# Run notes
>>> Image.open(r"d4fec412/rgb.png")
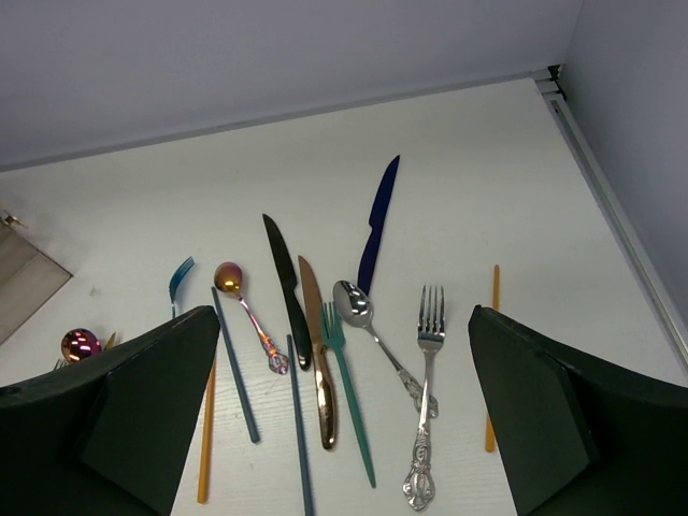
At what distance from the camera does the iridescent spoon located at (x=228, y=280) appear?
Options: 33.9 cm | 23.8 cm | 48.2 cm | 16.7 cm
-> 48.2 cm
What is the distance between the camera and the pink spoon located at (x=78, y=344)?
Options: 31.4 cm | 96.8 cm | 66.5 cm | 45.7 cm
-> 45.7 cm
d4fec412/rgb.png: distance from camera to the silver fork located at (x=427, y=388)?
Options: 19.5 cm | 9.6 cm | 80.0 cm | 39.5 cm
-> 39.5 cm
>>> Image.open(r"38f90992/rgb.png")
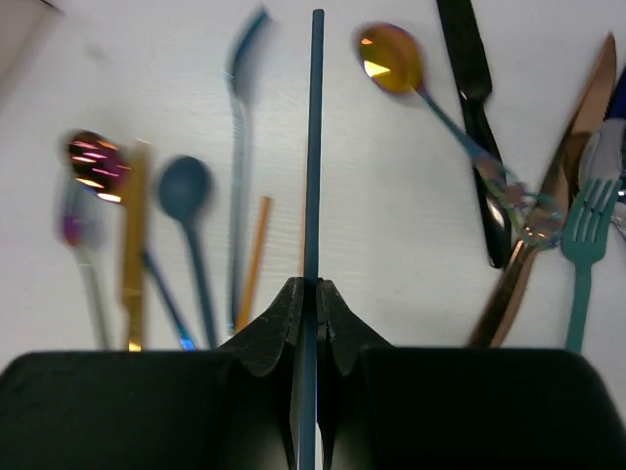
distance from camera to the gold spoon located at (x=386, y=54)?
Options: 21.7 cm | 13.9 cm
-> 21.7 cm
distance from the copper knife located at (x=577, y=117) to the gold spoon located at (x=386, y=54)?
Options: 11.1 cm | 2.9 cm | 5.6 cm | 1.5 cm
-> 11.1 cm
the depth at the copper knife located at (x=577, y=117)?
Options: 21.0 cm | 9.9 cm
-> 21.0 cm
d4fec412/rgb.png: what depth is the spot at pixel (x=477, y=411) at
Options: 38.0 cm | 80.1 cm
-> 38.0 cm
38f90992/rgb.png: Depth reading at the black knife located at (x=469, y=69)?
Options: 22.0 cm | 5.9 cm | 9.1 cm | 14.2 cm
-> 22.0 cm
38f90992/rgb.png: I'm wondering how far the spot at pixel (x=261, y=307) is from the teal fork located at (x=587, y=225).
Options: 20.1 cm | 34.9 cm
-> 20.1 cm
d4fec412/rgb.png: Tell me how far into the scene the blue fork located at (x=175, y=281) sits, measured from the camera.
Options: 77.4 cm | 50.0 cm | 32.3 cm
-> 50.0 cm
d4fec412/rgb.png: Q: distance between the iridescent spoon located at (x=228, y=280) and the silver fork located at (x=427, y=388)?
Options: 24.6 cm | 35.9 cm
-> 24.6 cm
